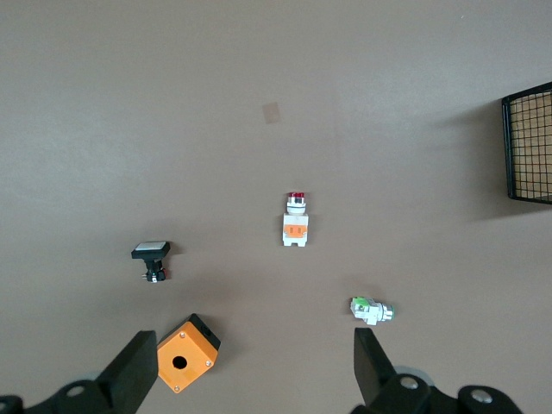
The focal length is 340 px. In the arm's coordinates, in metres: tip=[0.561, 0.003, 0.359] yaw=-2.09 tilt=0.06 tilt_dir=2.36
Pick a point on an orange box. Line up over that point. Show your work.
Orange box: at (188, 351)
Where the gripper would land: (275, 217)
Error right in the image ~ -0.133 m
Error up in the image ~ -0.191 m
Image right, in the arm's axes = (cos(yaw), sin(yaw)) = (cos(-2.09), sin(-2.09)) = (-0.496, -0.868)
Image up, in the arm's axes = (-sin(yaw), cos(yaw)) = (0.868, -0.496)
Move = error right * image right + error up * image up = -0.133 * (-0.496, -0.868) + (-0.191) * (0.868, -0.496) = (-0.100, 0.210) m
New position = tip + move = (0.561, 0.003) + (-0.100, 0.210) = (0.461, 0.213) m
Distance to move = sqrt((-0.100)**2 + 0.210**2) = 0.233 m
Lined up to begin with (within 0.02 m)? 0.233 >= 0.02, so no
